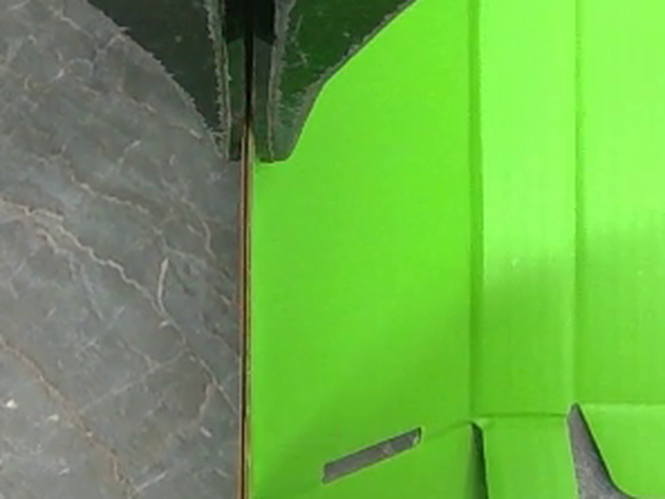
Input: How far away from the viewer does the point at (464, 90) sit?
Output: Roughly 210 millimetres from the viewpoint.
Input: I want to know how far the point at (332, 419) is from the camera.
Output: The camera is 181 millimetres from the point at (332, 419).
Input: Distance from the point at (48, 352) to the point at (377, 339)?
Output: They're about 91 millimetres apart.
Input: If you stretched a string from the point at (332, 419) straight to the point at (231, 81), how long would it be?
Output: It's about 93 millimetres.
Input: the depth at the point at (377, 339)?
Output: 191 millimetres or so.
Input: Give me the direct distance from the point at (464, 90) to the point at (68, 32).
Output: I'd say 102 millimetres.
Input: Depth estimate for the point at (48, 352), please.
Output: The point at (48, 352) sits about 225 millimetres away.
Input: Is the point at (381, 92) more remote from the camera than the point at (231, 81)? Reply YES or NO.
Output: YES.
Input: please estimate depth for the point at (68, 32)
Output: Approximately 221 millimetres.
